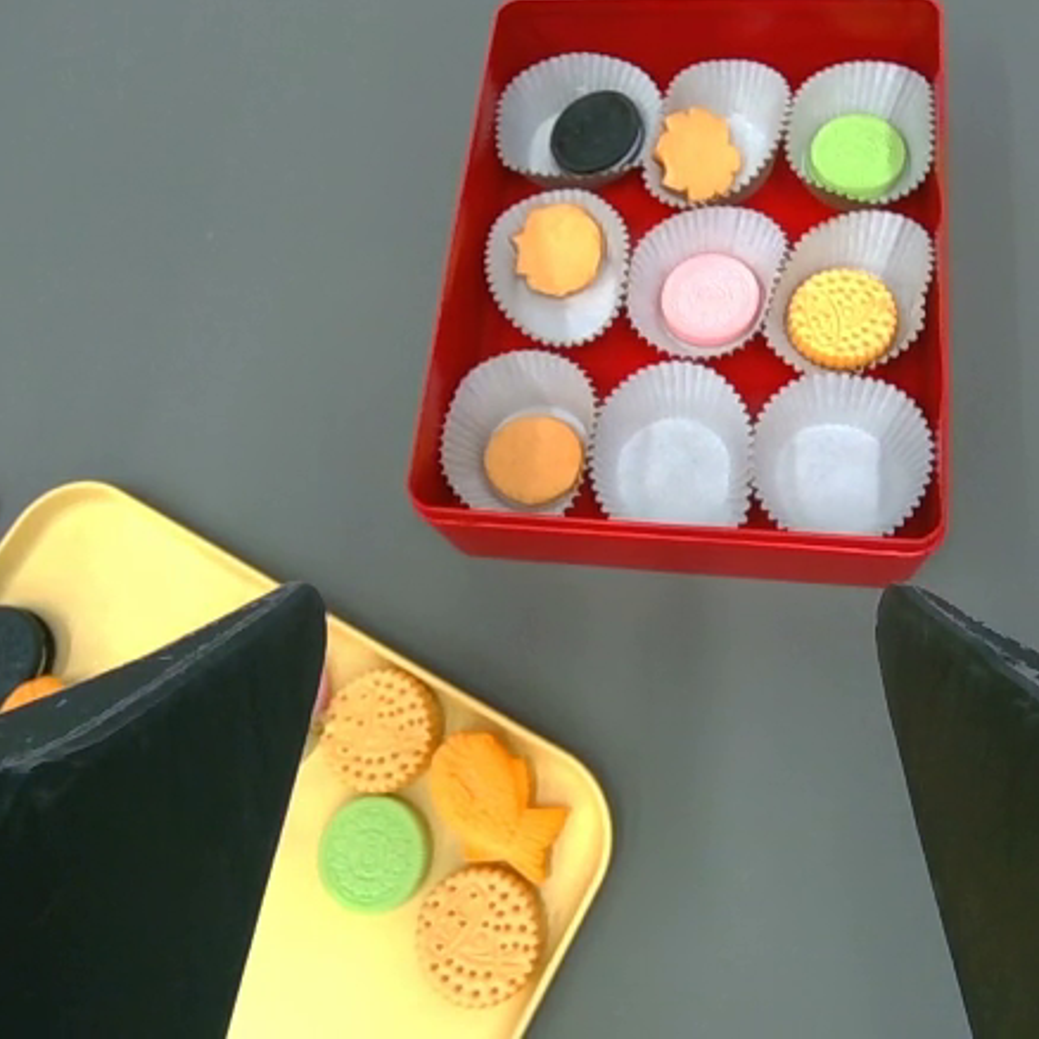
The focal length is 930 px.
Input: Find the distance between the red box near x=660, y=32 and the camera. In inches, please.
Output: It's about 17.1 inches away.
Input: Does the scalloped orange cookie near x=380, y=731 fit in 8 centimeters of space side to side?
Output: Yes
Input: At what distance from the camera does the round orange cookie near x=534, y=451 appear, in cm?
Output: Depth: 40.1 centimeters.
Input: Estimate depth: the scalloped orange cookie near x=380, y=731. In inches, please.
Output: 14.5 inches or so.
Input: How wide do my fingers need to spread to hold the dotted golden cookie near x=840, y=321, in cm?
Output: Close to 4.5 centimeters.
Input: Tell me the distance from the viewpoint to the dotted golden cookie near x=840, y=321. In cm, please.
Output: 39.9 centimeters from the camera.
